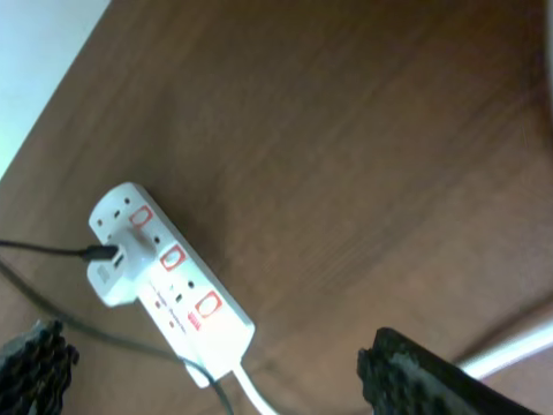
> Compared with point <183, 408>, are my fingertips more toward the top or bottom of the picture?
Top
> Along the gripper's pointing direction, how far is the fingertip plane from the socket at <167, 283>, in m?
0.211 m
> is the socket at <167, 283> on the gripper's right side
Nope
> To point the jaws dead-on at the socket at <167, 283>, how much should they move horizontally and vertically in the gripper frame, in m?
0.051 m to the left, 0.135 m down
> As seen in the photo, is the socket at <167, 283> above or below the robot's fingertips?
Above
